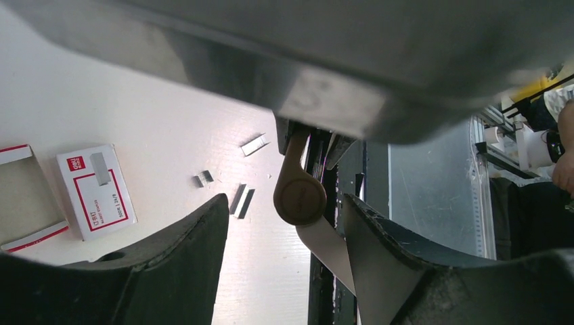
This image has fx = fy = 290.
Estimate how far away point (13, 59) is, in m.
0.215
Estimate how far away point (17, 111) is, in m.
0.212
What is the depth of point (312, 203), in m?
0.145
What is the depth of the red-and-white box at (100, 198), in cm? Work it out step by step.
Actual size: about 6.7 cm
Edges: (84, 150), (111, 232)
Size in pixels = sqrt((111 - 84)^2 + (232 - 150)^2) = 86 px
Distance = focal length * actual size / size in pixels = 290 * 6.7 / 86 = 22.6 cm
